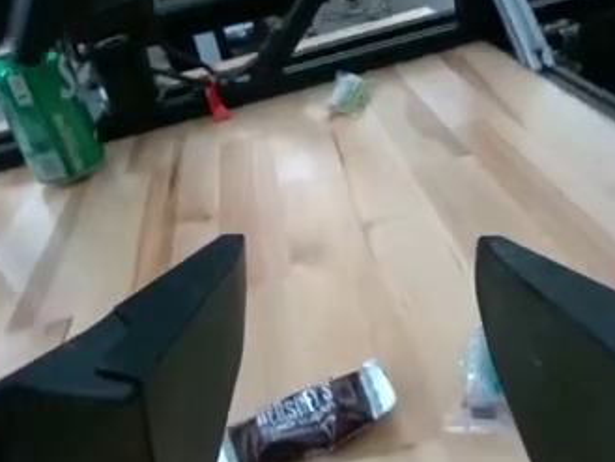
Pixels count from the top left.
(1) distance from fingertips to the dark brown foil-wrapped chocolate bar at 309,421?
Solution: 15.1 centimeters
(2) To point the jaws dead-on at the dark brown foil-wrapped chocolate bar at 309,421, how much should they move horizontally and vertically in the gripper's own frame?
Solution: left 1.0 centimeters, down 12.2 centimeters
